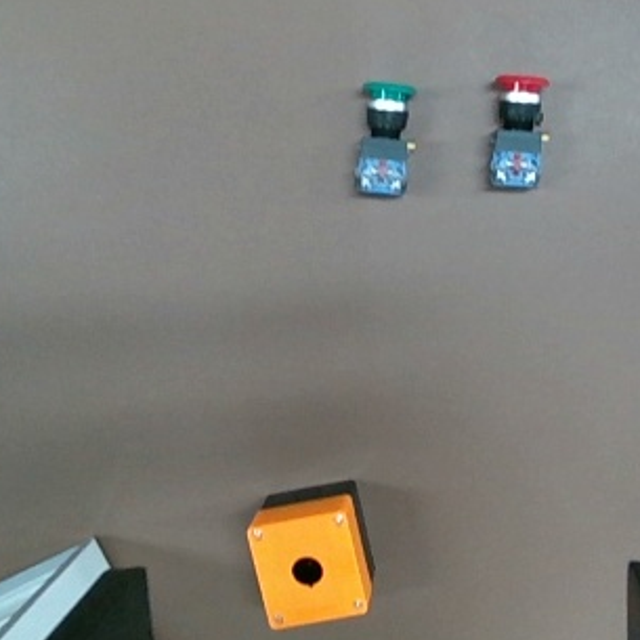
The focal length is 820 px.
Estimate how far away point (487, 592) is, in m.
0.640
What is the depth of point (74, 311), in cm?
61.5
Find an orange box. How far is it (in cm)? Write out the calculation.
Pixel: (305, 536)
Edges: (255, 566), (368, 545)
Apparent size = sqrt((368 - 255)^2 + (566 - 545)^2) = 115 px
True size: about 8.1 cm
Distance = focal length * true size / apparent size = 820 * 8.1 / 115 = 57.8 cm
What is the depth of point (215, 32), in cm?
58.6
